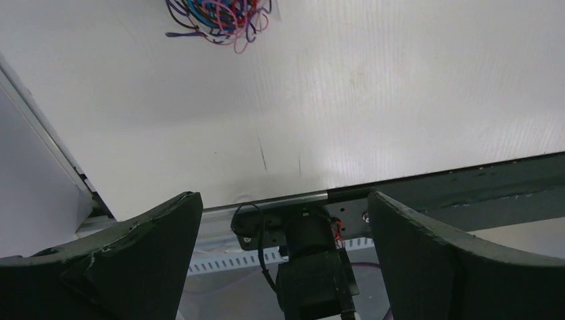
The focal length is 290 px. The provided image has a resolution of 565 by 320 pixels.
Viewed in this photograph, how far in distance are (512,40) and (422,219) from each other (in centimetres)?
28.0

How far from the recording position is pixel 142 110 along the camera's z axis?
0.996ft

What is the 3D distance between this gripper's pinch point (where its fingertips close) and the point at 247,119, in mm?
185

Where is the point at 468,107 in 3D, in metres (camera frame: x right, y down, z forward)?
(0.201, -0.063, 0.315)

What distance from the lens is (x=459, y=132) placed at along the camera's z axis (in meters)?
0.334

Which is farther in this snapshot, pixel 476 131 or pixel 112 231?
pixel 476 131

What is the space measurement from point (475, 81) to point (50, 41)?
16.47 inches

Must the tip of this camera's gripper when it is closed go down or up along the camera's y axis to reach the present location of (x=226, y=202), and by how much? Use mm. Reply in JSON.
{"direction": "down", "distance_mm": 34}

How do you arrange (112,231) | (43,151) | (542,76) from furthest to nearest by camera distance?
(43,151) → (542,76) → (112,231)

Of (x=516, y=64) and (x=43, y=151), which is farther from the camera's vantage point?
(x=43, y=151)

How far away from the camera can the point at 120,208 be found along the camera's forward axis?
386 millimetres

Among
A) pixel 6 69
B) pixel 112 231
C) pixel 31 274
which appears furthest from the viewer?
pixel 6 69

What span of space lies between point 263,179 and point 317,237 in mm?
100

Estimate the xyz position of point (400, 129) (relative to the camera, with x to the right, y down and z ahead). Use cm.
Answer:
(13.1, -3.9, 33.0)

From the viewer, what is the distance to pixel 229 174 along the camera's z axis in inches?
14.30

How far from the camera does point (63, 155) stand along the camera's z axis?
34.2cm

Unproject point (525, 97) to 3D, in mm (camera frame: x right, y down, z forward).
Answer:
(261, -72, 309)

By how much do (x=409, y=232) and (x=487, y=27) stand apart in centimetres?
27.1

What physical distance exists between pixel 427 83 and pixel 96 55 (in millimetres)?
329

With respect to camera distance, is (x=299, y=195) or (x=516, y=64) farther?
(x=299, y=195)

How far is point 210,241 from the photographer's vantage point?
421mm

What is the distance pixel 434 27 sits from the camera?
10.44 inches

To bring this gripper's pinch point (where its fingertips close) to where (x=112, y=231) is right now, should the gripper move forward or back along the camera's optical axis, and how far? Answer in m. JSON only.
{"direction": "back", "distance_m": 0.060}

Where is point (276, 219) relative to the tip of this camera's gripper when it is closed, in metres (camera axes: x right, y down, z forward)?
(-0.013, 0.059, 0.246)

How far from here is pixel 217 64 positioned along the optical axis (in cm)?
27.7

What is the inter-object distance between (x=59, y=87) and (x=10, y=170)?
0.103 meters

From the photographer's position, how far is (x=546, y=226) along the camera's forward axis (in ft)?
1.425
